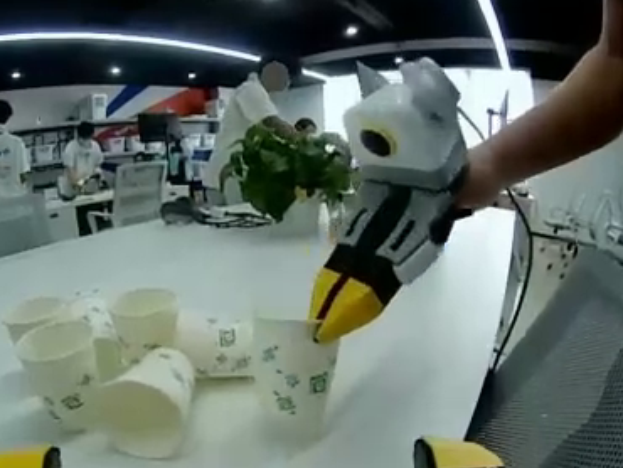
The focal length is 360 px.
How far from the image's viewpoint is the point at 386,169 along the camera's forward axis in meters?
0.252

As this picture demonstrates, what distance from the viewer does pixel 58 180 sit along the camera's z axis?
4.000 m

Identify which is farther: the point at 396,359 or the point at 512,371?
the point at 396,359

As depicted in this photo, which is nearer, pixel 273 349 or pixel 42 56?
pixel 273 349

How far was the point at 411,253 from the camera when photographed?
22.6 centimetres

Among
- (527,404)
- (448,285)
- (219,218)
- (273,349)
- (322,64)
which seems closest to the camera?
(273,349)

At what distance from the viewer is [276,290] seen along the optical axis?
0.581m

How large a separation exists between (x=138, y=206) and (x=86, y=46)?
317.2 centimetres

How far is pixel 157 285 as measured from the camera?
58.9cm

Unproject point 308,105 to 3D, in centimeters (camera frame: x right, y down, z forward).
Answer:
(3.2, -236.5, 629.2)

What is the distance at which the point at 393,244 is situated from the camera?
23.6 cm

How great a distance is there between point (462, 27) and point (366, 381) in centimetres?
531.9

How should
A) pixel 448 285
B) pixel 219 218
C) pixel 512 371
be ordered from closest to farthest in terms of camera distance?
1. pixel 512 371
2. pixel 448 285
3. pixel 219 218

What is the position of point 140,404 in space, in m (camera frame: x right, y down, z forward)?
(-0.120, 0.123, 0.215)

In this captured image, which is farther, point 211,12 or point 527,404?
point 211,12

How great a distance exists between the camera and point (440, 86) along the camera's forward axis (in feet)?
0.705

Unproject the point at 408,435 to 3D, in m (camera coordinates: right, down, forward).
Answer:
(0.090, 0.163, 0.260)

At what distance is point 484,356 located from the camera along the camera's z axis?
381 mm

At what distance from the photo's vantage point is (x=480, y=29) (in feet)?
13.211

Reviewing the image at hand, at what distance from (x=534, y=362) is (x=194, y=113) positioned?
6559mm

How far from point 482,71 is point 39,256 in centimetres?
608.8

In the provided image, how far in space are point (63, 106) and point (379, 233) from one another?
5657 millimetres

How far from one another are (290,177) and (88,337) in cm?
69.3
